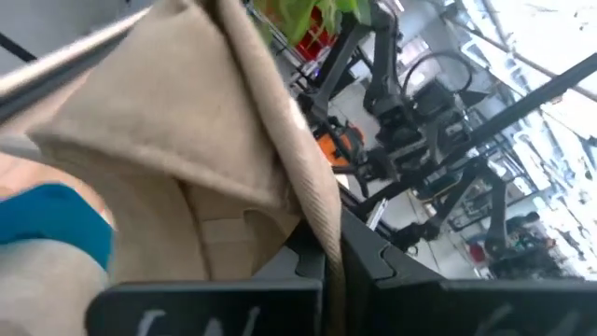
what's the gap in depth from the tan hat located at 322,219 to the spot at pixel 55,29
Around 59.0in
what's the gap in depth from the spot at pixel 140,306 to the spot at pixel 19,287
Around 7.5in
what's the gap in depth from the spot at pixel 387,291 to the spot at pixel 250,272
Around 2.6in
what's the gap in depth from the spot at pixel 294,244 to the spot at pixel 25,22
Around 54.6in
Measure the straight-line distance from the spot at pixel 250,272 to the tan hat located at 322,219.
Around 2.1in
